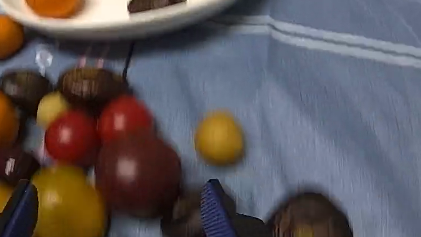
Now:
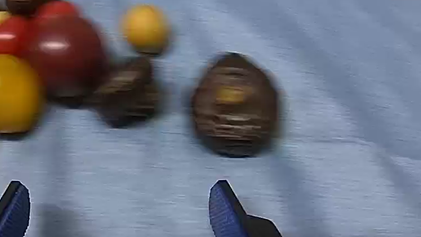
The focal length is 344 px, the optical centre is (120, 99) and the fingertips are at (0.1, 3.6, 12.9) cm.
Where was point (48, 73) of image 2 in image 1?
[117, 197]
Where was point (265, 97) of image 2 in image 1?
out of view
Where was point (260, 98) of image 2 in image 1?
out of view
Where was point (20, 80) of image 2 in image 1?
[88, 203]
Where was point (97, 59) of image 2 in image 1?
[170, 185]
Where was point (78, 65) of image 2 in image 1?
[150, 193]
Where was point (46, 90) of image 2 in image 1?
[112, 209]
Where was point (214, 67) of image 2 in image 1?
[291, 201]
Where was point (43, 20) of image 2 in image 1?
[110, 129]
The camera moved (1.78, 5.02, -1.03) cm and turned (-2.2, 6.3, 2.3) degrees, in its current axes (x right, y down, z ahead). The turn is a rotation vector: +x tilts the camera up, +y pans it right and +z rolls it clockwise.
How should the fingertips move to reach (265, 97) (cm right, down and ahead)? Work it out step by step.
Same point in image 1: out of view, so can't triangulate
Depth ≈ 13.3 cm
Right of the camera ≈ 6.0 cm
Down from the camera ≈ -0.1 cm
Offset = (right, down, depth) - fingertips = (6.0, -0.1, 13.3) - (0.1, 3.6, 12.9) = (5.9, -3.7, 0.4) cm
Would the fingertips close on that exact spot? no
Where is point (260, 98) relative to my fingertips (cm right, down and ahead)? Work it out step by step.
Same point in image 1: out of view, so can't triangulate
Depth ≈ 13.3 cm
Right of the camera ≈ 5.8 cm
Down from the camera ≈ 0.0 cm
Offset = (right, down, depth) - fingertips = (5.8, 0.0, 13.3) - (0.1, 3.6, 12.9) = (5.7, -3.6, 0.4) cm
Would the fingertips close on that exact spot? no
